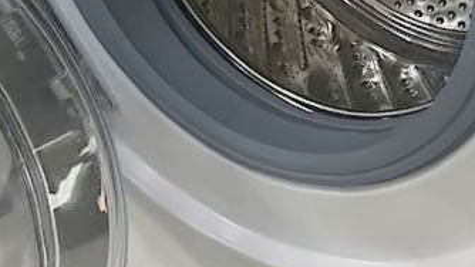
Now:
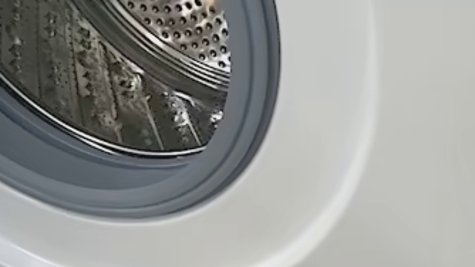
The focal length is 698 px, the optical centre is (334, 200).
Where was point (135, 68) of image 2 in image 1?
[326, 15]
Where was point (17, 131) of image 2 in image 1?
[210, 79]
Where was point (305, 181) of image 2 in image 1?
out of view
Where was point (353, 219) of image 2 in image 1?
out of view
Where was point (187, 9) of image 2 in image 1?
out of view
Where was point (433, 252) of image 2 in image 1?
out of view
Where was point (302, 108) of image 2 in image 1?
out of view
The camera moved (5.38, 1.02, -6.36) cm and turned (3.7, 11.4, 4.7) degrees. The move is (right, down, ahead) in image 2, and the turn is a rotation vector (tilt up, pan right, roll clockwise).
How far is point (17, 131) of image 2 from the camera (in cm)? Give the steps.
In image 1: (210, 79)
Lens distortion: small
Without the rotation = (210, 79) rotated by (-3.7, -11.4, -4.7) degrees = (53, 136)
Parallax in x = 53 − 17 = 36 px
Pixels from centre = 53 − 334 = -281 px
Depth = (focal length × move right − pixels from centre × move ahead) ÷ parallax = (698 × 5.38 − (-281) × (-6.36)) ÷ 36 = (3755.24 − 1787.16) ÷ 36 = 1968.08 ÷ 36 = 54.7 cm
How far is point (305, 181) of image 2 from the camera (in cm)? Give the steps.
In image 1: out of view, so can't triangulate
Depth ≈ 46.8 cm
